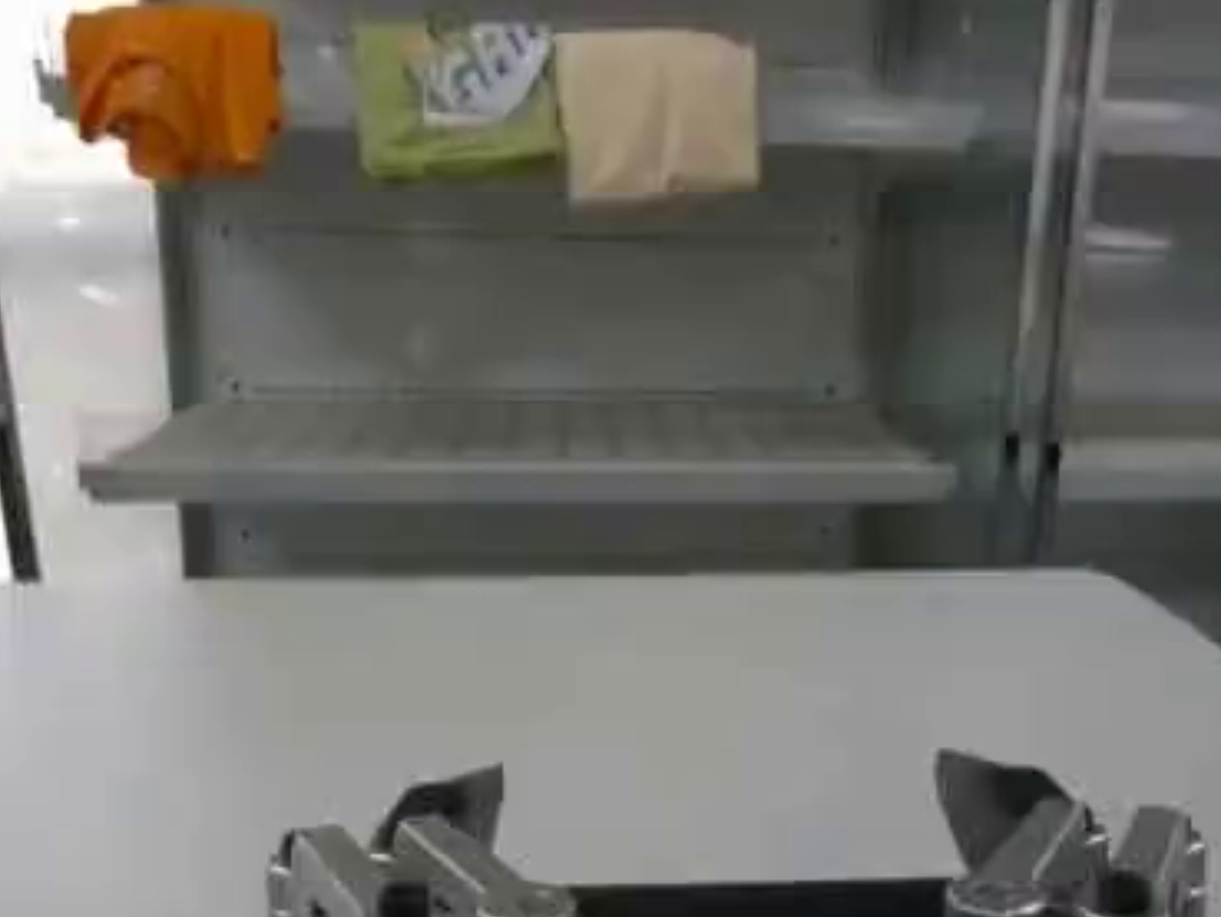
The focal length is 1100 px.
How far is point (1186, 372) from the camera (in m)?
1.569
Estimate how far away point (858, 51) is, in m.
1.438
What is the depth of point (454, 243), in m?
1.421
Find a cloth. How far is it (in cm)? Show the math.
Location: (177, 74)
Edges: (74, 92), (279, 92)
Size in the image = 279 − 74 = 205 px
Actual size ≈ 18.3 cm
Depth = focal length × actual size ÷ size in the image = 1100 × 18.3 ÷ 205 = 98.2 cm
